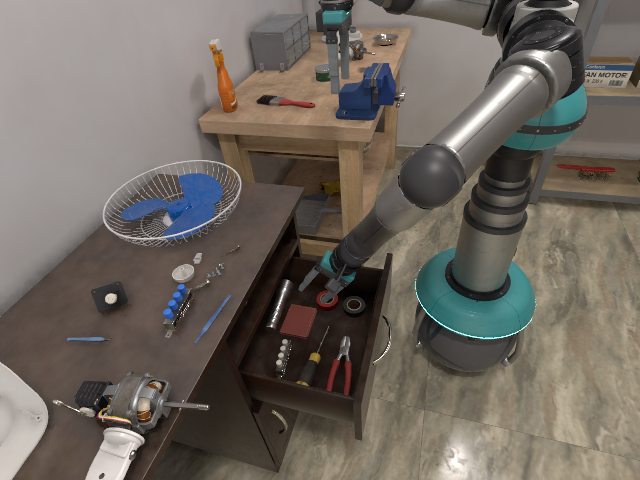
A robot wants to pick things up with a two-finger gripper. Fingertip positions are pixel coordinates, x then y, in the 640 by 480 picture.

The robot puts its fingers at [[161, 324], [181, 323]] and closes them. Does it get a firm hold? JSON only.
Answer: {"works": true}

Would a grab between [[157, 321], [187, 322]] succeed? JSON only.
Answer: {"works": true}

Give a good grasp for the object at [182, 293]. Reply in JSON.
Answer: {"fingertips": [[156, 325], [195, 304]]}

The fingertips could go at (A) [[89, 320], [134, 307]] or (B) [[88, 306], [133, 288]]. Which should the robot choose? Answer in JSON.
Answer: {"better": "B", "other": "misses"}

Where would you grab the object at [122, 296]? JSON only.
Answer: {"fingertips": [[91, 299], [133, 295]]}

